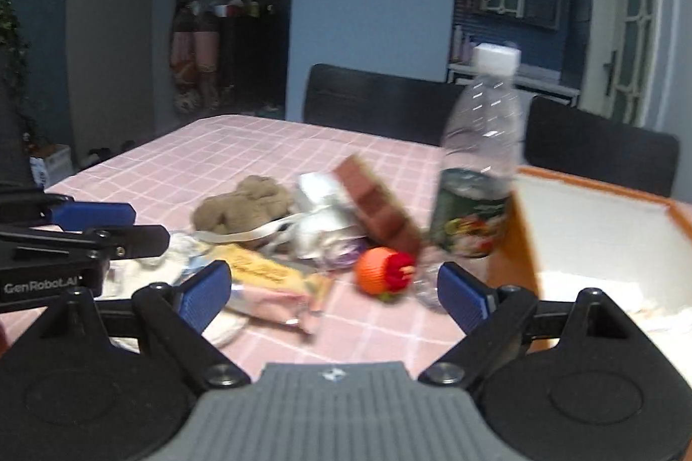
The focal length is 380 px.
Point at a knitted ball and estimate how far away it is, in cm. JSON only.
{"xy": [384, 272], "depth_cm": 30.6}
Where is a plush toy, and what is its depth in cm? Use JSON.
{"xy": [241, 207], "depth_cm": 35.3}
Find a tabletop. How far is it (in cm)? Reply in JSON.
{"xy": [251, 150], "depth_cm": 64.6}
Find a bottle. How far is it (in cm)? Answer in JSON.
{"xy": [480, 160], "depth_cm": 25.1}
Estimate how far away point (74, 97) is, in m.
1.951
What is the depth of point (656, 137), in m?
0.616
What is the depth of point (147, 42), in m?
2.461
